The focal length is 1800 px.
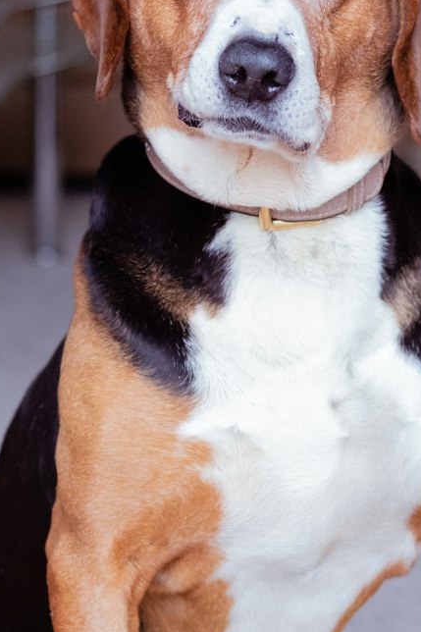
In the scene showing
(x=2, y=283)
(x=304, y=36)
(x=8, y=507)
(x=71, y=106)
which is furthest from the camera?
(x=71, y=106)

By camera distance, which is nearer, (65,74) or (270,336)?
(270,336)

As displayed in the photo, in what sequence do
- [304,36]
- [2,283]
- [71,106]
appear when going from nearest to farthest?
[304,36] → [2,283] → [71,106]

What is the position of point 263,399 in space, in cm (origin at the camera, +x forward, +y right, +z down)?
(160, 5, 7)

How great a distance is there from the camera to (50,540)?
166 centimetres

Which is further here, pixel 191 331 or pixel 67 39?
pixel 67 39

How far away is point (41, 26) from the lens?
4.39 meters

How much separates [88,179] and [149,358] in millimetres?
3743

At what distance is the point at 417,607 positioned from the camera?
100 inches

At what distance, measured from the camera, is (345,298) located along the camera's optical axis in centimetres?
163

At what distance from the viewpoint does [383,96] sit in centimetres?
172

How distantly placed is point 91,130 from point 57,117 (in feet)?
1.61

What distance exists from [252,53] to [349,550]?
1.57 ft

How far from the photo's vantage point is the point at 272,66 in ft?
4.96

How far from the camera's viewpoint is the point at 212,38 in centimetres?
153

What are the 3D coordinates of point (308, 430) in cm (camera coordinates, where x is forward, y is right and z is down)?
(160, 9, 10)

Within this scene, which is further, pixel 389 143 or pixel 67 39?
pixel 67 39

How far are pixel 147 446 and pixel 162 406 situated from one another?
0.04 meters

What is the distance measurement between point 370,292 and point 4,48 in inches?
108

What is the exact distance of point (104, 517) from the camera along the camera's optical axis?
1.60 m

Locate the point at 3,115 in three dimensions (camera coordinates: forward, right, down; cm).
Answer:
(505, -58, -56)

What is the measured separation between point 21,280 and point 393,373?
2.73 m

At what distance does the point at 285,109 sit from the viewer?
5.02 feet
